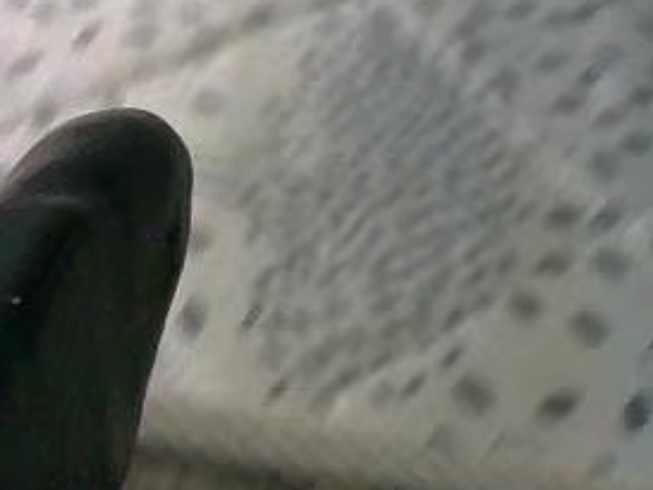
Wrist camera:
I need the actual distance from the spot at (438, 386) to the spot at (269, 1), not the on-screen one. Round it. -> About 0.13 meters
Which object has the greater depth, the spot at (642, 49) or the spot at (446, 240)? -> The spot at (642, 49)
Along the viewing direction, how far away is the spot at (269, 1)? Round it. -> About 0.28 meters
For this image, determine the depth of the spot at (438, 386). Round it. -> About 0.21 meters
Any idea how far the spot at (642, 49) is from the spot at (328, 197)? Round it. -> About 0.10 meters
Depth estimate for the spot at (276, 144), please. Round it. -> About 0.24 meters
